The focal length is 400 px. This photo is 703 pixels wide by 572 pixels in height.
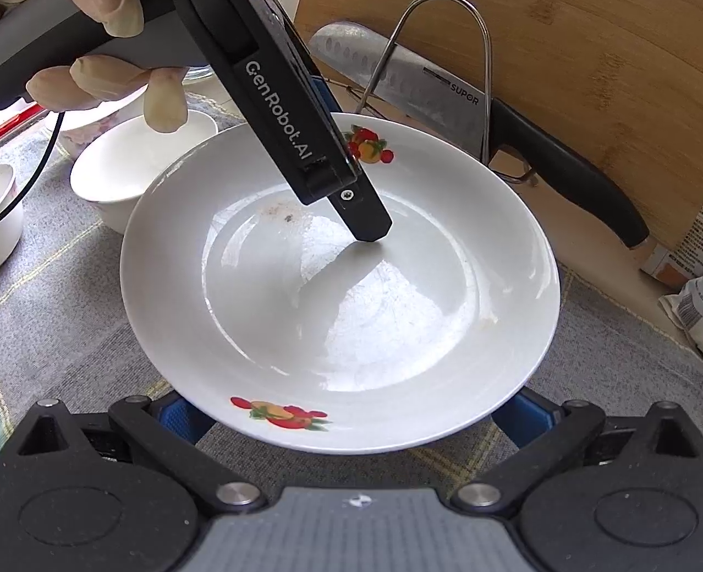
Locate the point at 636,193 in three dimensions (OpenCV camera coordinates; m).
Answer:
(0.183, -0.059, 0.213)

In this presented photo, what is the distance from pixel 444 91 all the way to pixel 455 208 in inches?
4.82

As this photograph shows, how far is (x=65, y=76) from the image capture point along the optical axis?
0.411ft

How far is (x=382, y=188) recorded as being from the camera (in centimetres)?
19.5

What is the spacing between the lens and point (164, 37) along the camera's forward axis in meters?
0.13

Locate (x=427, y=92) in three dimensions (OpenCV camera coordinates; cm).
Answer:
(5.3, -13.6, 26.2)

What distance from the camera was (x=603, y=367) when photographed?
0.21 m

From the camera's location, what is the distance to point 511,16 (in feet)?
0.70

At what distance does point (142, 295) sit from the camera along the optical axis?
120mm

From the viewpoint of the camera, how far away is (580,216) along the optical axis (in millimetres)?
297

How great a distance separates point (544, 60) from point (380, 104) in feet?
0.50

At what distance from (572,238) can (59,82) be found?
1.100 feet

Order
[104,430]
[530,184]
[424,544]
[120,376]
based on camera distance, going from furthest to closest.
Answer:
1. [530,184]
2. [120,376]
3. [104,430]
4. [424,544]

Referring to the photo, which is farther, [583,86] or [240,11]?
[583,86]

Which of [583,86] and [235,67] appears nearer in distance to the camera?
[235,67]

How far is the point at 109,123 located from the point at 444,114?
274 millimetres

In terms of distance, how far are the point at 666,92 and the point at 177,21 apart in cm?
26.5

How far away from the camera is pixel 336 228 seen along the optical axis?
0.17 metres

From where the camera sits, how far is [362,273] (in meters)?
0.16

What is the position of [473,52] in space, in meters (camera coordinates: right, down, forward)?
(0.082, -0.159, 0.238)

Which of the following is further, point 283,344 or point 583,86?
point 583,86

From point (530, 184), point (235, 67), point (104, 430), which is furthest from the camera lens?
point (530, 184)

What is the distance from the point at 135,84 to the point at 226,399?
0.453 feet
